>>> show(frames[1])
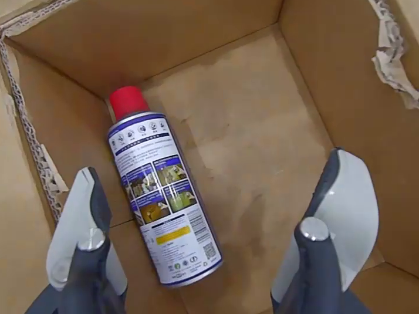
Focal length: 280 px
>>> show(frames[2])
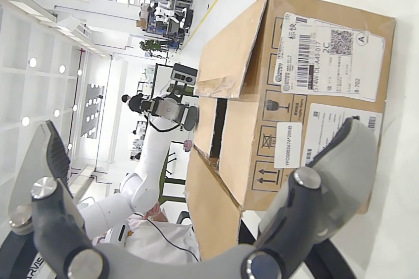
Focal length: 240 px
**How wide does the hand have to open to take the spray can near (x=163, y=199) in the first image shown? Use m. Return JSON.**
{"value_m": 0.060}

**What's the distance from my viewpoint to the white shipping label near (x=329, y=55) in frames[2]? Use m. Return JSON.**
{"value_m": 0.256}

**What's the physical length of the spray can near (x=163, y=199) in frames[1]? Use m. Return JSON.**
{"value_m": 0.194}

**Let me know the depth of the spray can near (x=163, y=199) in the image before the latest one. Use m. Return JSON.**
{"value_m": 0.247}

